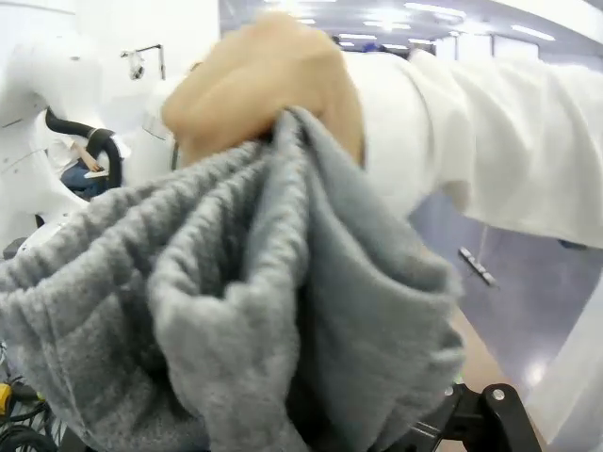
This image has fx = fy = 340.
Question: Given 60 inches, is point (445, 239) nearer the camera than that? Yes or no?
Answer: no

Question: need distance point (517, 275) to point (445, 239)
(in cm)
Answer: roughly 70.9 centimetres

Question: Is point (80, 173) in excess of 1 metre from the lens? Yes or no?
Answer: yes

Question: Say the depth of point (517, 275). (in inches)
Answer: roughly 86.3 inches

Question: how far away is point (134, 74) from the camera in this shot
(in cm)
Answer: roughly 208.4 centimetres

